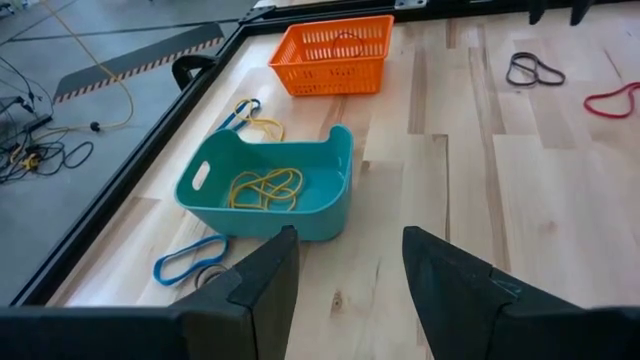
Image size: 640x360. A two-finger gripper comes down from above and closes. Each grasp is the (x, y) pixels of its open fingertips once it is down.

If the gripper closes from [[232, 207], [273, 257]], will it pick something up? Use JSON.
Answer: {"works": true}

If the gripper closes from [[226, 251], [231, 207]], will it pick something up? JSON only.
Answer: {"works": true}

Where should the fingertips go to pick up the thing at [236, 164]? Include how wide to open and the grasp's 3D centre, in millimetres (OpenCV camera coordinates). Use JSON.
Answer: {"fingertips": [[274, 203], [281, 260]], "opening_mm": 59, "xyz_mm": [-38, 39, 272]}

